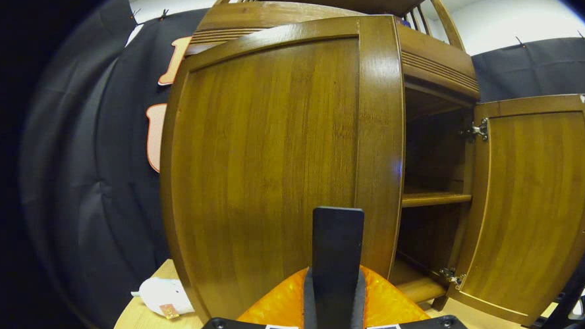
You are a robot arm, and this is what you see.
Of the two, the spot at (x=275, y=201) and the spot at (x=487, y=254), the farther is the spot at (x=487, y=254).
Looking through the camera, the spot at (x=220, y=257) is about 20.5 cm away.
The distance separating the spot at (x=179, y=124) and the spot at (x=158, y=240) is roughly 81.3 cm.
